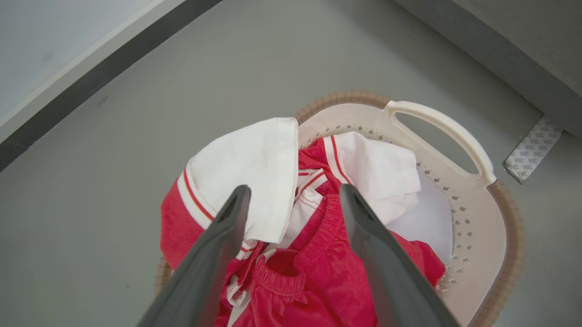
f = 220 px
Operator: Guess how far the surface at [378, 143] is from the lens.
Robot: 246 millimeters
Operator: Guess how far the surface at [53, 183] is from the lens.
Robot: 417 millimeters
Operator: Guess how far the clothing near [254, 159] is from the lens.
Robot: 212 millimeters
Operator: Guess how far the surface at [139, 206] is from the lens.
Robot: 385 millimeters
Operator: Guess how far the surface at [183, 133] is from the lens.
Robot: 412 millimeters
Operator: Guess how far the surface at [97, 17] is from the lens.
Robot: 365 millimeters
